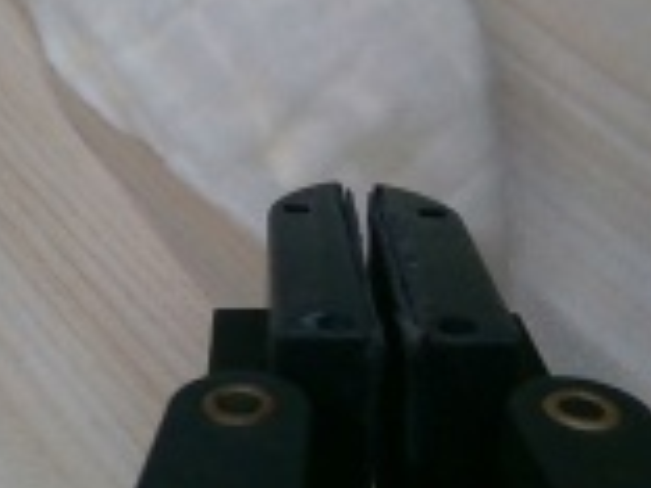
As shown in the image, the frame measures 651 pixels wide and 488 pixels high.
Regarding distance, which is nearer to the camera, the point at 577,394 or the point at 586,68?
the point at 577,394

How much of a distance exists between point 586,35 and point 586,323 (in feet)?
0.155

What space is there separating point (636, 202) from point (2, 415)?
93 millimetres

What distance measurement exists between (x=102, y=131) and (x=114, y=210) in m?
0.012

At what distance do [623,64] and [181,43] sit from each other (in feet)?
0.221

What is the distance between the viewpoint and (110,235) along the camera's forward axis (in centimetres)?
13.1

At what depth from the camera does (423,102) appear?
12.5cm

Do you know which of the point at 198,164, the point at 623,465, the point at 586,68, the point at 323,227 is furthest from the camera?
the point at 586,68

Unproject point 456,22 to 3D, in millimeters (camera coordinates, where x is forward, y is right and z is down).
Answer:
(133, 19, -32)

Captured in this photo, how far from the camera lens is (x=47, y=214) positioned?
0.132 m

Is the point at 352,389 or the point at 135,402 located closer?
the point at 352,389

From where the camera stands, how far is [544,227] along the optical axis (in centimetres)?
13.0

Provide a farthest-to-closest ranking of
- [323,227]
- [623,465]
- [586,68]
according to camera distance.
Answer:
[586,68] → [323,227] → [623,465]

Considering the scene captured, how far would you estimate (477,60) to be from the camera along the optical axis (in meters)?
0.129

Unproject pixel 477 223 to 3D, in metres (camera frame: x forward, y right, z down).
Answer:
(0.125, 0.020, -0.003)

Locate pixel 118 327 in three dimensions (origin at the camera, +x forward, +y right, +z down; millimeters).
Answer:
(125, -29, 11)

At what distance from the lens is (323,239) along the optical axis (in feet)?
0.295

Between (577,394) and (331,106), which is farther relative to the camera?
(331,106)

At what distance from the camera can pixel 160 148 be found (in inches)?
4.80

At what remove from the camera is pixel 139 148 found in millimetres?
124

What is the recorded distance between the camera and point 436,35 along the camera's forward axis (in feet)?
0.429

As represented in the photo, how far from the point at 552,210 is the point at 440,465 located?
0.211 ft
